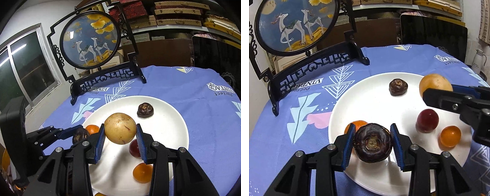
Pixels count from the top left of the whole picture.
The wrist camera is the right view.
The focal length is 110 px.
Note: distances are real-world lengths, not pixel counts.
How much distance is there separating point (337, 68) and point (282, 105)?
0.826 ft

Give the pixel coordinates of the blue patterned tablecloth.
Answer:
(276, 134)

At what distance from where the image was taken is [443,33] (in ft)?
2.71

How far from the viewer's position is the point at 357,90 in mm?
236

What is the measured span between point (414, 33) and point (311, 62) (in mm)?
989

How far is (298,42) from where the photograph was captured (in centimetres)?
26.8

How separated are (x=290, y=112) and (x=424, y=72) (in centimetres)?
42.7

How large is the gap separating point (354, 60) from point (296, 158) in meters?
0.44

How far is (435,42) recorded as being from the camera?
0.91 meters

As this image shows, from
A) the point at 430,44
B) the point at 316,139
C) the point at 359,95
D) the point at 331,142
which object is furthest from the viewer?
the point at 430,44

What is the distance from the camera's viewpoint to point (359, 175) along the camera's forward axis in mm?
114

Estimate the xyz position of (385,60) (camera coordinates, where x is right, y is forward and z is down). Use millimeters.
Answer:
(62, 411, -151)

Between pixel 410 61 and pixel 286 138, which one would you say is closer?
pixel 286 138

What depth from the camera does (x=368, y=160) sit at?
3.57 inches

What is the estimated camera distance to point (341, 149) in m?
0.08

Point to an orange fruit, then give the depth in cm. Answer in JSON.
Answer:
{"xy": [450, 136], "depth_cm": 12.3}

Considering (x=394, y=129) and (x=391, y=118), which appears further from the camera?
(x=391, y=118)

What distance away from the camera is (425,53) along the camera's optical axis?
0.42m

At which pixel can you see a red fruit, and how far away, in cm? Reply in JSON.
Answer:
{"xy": [427, 120], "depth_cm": 15.0}

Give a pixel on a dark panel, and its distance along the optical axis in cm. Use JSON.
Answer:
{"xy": [432, 34], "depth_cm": 85.4}

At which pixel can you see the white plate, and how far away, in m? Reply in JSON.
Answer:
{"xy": [367, 107], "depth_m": 0.225}

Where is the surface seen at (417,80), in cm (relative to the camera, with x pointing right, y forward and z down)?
(11.7, 24.7, -4.2)

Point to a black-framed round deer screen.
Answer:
(297, 18)
